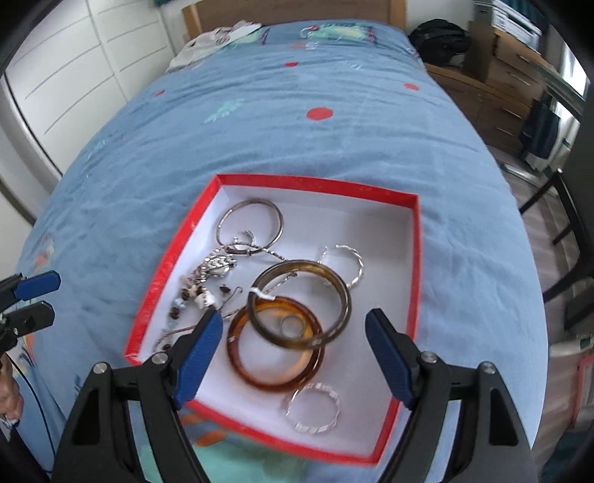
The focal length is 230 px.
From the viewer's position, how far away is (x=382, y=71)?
0.450 meters

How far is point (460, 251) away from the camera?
174 millimetres

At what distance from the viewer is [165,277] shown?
0.597 feet

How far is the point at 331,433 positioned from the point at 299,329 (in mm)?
86

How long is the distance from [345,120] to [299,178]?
0.185m

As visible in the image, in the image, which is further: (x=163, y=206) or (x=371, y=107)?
(x=371, y=107)

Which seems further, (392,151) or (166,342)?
(392,151)

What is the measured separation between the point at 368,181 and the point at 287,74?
17.79 inches

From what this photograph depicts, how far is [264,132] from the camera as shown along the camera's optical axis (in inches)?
12.29

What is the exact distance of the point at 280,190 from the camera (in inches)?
8.62

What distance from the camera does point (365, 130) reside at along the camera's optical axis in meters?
0.283

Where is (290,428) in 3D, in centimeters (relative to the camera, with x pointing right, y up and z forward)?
(-0.2, -12.9, 12.8)

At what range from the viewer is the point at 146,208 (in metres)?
0.262

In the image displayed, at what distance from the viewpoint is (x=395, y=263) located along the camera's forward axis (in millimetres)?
179

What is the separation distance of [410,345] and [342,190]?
0.150m

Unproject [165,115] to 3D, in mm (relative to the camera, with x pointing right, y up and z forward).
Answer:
(-329, 346, 443)

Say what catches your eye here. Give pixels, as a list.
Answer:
- beaded chain (193, 293)
- dark brown bangle (297, 266)
- silver bangle (252, 201)
- amber bangle (274, 382)

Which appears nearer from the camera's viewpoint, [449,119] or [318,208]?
[318,208]
